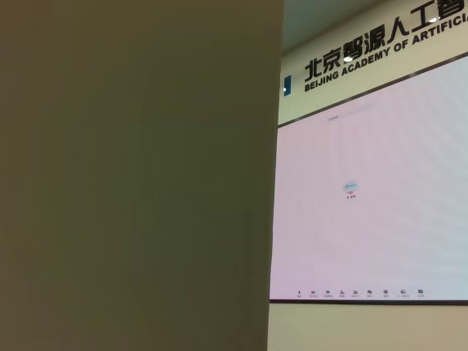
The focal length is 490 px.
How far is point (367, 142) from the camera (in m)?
4.53
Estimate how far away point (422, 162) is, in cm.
412.0
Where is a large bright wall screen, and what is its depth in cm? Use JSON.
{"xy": [374, 188], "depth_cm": 446.5}
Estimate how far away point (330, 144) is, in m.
4.86
